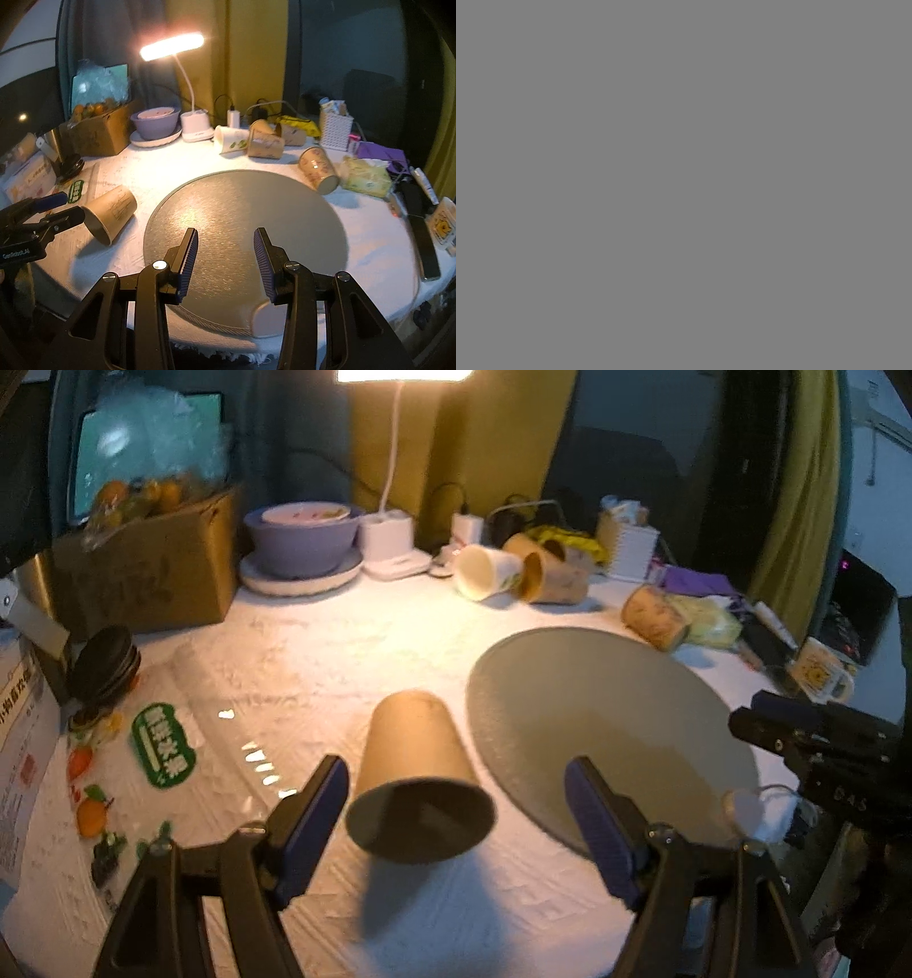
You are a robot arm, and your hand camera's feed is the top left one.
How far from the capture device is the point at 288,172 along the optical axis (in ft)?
1.254

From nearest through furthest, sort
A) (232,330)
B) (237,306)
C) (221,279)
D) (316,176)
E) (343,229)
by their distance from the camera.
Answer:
(232,330) → (237,306) → (221,279) → (343,229) → (316,176)

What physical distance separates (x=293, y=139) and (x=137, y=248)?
46.3 centimetres

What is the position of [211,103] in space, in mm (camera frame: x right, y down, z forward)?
(-48, -266, 525)

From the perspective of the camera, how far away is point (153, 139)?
50.0 cm

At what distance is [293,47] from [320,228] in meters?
0.574

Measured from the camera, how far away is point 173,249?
95mm

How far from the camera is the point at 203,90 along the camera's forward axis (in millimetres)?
492

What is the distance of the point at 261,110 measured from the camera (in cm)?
50.2

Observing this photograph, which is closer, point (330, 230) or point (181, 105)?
point (330, 230)

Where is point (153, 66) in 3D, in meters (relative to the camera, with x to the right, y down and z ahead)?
(-0.252, -0.412, 0.464)

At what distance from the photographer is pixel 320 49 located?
1.394 ft

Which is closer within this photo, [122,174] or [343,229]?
[343,229]

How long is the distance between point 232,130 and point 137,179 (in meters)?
0.258

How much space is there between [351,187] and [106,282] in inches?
16.25

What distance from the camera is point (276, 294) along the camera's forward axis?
0.065 metres

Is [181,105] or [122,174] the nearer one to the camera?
[122,174]

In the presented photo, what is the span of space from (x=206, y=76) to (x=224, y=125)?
18.0 cm

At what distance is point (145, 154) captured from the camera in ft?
1.491

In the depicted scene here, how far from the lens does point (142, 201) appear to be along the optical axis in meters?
0.303

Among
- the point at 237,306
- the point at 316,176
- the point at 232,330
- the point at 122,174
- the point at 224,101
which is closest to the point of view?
the point at 232,330

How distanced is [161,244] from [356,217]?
0.334 meters

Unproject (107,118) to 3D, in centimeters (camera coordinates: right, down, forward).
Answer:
(-32.8, -18.6, 37.5)
